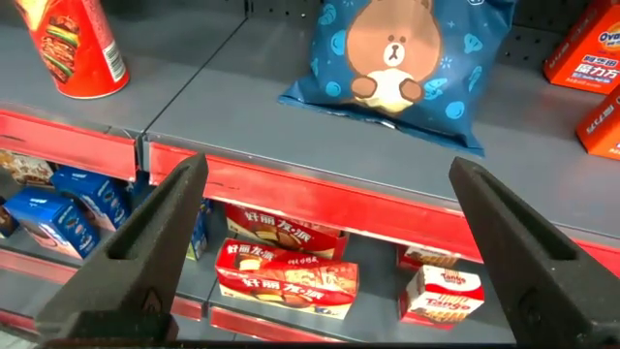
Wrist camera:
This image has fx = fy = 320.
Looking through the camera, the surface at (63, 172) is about 502 mm away.
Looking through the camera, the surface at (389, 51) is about 242 mm away.
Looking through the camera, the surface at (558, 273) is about 71 mm away.
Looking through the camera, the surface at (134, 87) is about 304 mm away.
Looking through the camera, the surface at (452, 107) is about 257 mm away.
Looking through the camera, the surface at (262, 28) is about 411 mm away.
